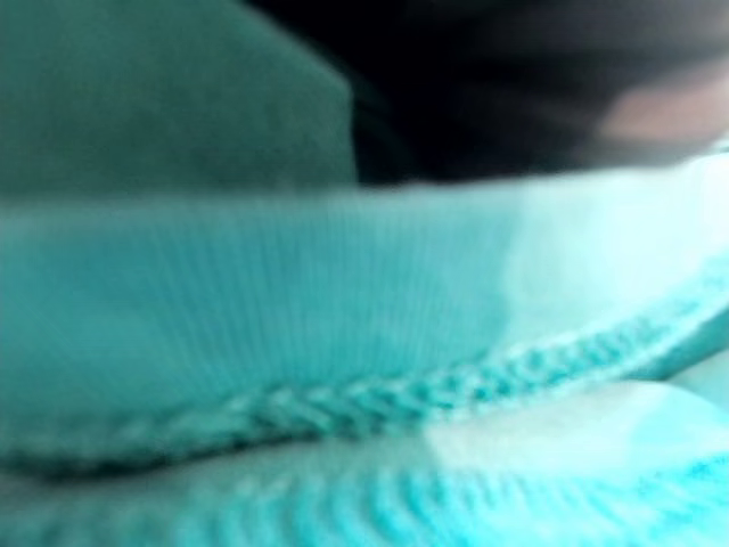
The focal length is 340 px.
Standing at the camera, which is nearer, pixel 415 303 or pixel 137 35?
pixel 137 35

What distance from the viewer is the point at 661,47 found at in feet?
0.183

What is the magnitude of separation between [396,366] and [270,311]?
30 millimetres

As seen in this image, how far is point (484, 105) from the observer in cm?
6.6

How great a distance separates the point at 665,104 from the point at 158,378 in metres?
0.103

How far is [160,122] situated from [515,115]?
62mm

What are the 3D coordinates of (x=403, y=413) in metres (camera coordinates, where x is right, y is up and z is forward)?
(0.006, -0.028, 0.074)

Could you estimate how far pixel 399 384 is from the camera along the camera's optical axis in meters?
0.074

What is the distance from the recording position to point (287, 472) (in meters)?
0.064

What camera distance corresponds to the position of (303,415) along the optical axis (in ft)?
0.214

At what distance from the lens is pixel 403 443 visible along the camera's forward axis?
74 mm

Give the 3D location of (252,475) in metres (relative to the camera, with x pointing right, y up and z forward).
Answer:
(-0.022, -0.035, 0.062)

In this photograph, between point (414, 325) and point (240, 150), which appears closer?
point (240, 150)

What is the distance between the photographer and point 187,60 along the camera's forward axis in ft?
0.174

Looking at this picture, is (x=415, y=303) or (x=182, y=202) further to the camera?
(x=415, y=303)

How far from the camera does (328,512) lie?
0.061 m

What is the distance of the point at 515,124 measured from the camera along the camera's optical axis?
0.226ft

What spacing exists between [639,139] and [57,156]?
0.104 metres

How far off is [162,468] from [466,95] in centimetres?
8.7

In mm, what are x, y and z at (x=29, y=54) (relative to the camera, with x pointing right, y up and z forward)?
(-50, 33, 48)

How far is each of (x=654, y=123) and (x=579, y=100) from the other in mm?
17
